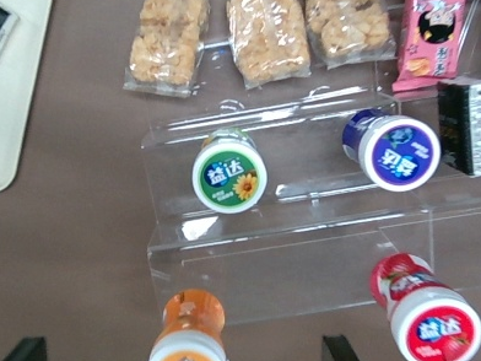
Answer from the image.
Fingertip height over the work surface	37.1 cm
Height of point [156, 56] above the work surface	5.1 cm
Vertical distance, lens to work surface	51.0 cm
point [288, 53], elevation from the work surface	5.3 cm
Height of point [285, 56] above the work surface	5.2 cm
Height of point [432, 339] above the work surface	22.9 cm
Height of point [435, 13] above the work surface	6.7 cm
